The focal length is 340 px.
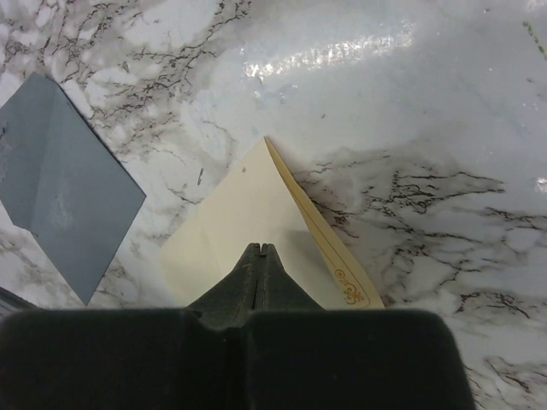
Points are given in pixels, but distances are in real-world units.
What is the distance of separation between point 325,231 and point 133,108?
5.79 inches

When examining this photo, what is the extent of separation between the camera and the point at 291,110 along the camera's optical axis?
0.508ft

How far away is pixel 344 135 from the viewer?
14.6 cm

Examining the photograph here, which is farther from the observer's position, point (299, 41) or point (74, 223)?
point (74, 223)

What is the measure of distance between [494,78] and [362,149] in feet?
0.170

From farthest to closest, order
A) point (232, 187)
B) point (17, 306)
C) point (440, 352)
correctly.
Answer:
point (17, 306)
point (232, 187)
point (440, 352)

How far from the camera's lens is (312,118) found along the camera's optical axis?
15.1cm

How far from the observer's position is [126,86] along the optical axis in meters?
0.209

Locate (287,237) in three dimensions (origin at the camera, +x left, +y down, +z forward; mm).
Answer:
(-6, 15, 167)

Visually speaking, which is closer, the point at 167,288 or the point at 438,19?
the point at 438,19

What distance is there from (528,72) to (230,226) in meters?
0.151

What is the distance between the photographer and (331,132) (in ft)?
0.487

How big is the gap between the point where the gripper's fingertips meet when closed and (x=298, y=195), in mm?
33

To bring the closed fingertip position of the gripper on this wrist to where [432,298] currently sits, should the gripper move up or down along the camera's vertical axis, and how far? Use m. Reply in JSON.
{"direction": "down", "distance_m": 0.022}

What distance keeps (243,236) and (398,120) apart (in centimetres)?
10.2

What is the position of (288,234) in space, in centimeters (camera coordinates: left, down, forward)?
(-0.6, 1.4, 16.6)

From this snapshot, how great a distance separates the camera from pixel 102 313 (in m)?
0.035

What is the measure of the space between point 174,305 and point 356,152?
201 mm

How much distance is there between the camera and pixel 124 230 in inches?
10.65

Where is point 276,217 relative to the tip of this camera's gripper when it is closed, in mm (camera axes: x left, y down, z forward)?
(-6, -14, 20)

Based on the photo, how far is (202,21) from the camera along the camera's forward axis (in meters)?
0.163

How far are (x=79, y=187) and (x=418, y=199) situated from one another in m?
0.267

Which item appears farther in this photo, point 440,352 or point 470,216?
point 470,216

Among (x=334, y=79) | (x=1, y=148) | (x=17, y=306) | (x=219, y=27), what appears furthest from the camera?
(x=17, y=306)

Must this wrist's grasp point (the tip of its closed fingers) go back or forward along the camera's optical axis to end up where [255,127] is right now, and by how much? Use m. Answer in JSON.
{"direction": "forward", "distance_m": 0.020}

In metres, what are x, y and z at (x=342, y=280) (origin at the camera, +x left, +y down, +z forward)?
(-0.030, 0.033, 0.152)

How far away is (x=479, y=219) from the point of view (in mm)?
129
